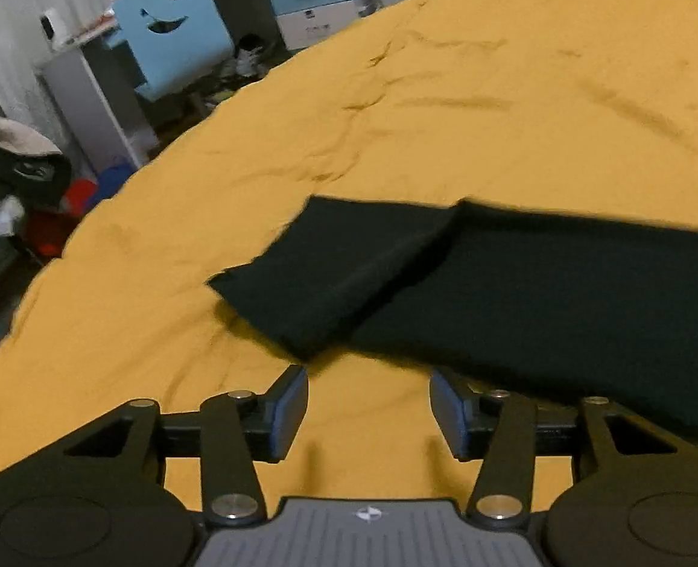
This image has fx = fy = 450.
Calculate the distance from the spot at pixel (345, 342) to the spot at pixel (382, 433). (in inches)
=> Close to 2.5 inches.
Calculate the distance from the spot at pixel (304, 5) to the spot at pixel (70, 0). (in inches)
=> Close to 48.3 inches.
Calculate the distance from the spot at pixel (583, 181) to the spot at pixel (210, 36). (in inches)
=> Close to 63.2 inches.
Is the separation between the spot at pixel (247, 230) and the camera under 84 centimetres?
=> Yes.
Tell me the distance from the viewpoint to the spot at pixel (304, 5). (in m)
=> That's 1.687 metres.
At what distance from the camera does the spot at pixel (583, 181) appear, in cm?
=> The depth is 32.3 centimetres.
